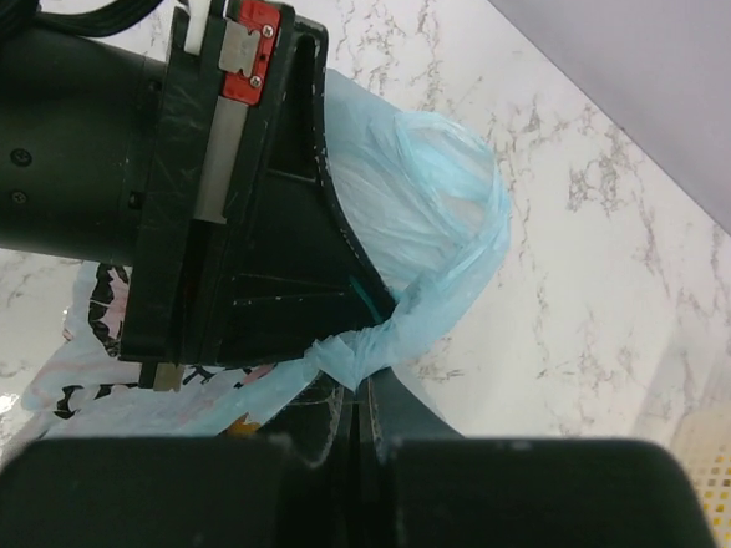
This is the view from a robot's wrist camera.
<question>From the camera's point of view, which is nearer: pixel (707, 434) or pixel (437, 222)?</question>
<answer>pixel (437, 222)</answer>
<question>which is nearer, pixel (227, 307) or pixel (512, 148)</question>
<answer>pixel (227, 307)</answer>
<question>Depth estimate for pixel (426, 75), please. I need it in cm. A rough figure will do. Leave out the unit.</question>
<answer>46</answer>
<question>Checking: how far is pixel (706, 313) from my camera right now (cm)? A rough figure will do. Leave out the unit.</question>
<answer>52</answer>
